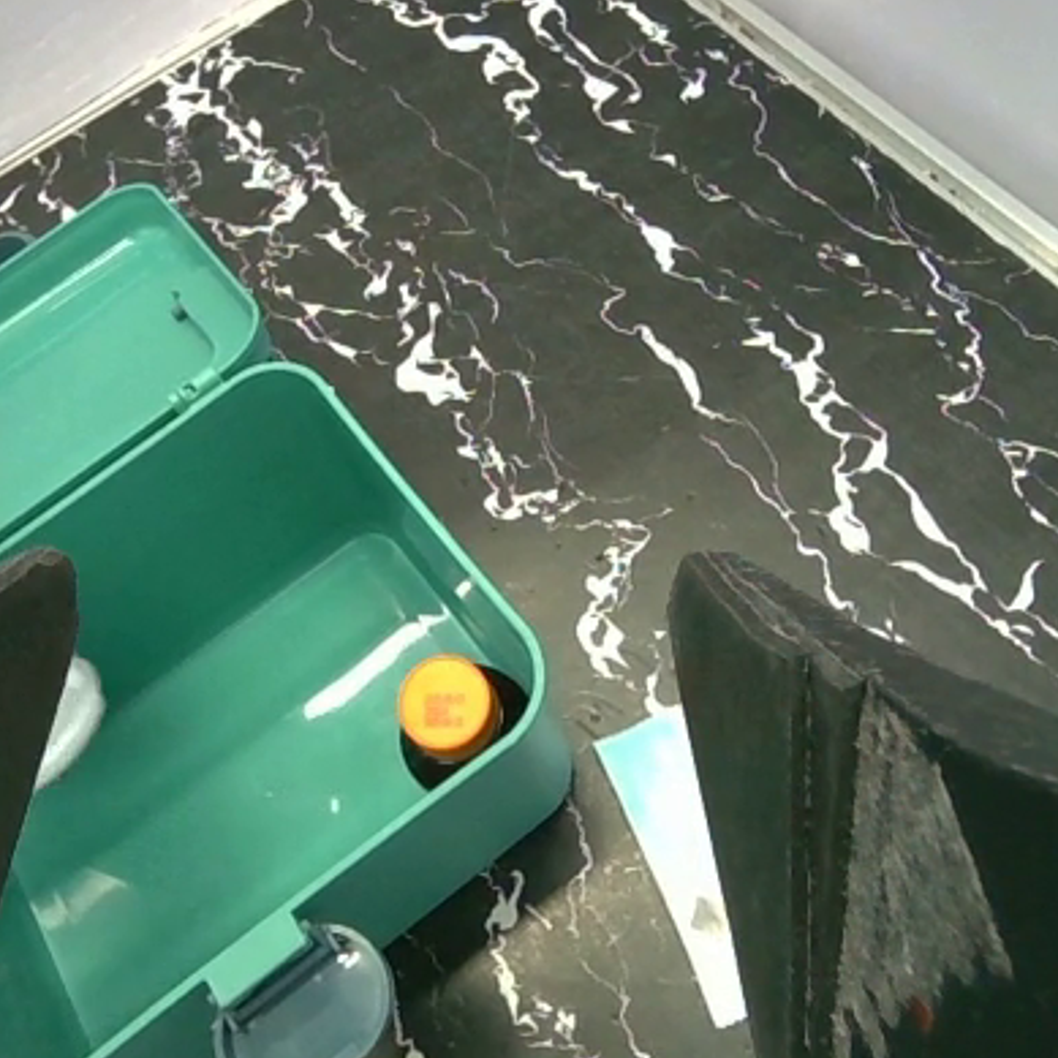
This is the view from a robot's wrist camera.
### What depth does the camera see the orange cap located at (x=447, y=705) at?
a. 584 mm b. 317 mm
b

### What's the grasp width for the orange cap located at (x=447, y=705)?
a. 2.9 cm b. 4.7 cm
a

